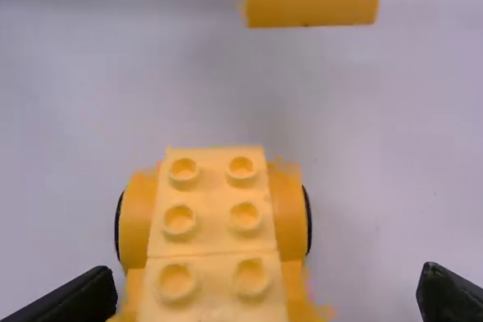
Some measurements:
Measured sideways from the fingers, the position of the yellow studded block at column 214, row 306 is 1.1 centimeters to the left.
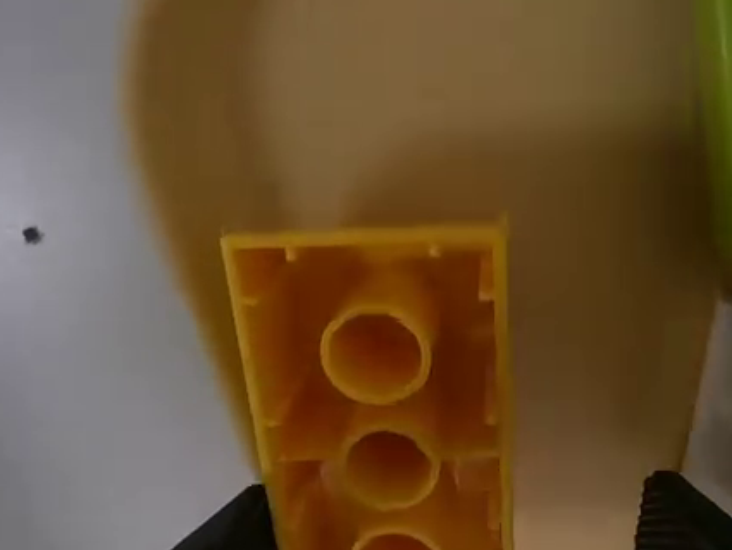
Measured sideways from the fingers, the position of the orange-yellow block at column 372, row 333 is 1.2 centimeters to the left.
